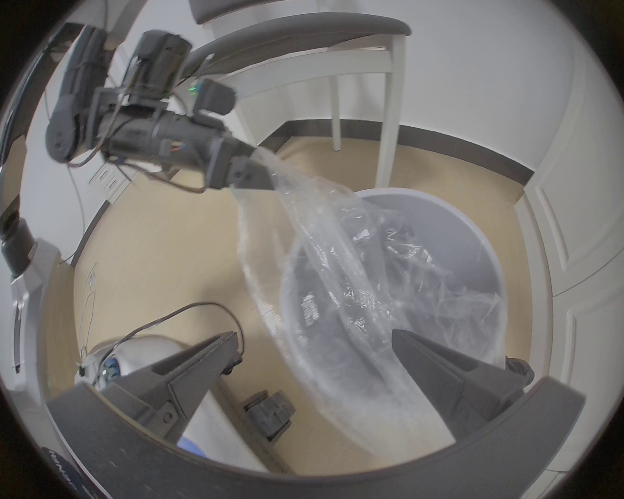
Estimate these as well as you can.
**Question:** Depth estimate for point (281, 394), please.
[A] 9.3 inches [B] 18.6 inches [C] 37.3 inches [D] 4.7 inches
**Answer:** [A] 9.3 inches

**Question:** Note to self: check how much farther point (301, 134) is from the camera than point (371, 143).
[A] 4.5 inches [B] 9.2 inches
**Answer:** [A] 4.5 inches

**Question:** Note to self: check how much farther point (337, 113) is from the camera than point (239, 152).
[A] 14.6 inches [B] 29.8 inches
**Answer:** [A] 14.6 inches

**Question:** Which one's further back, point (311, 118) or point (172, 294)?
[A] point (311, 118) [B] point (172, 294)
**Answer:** [A] point (311, 118)

